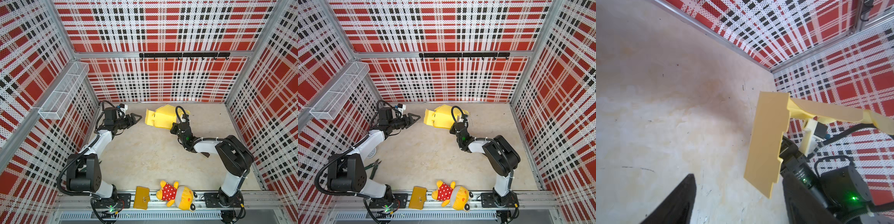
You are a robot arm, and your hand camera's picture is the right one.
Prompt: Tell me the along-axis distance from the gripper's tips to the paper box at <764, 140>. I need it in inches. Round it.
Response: 2 in

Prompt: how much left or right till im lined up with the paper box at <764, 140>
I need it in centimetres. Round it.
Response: 3 cm to the right

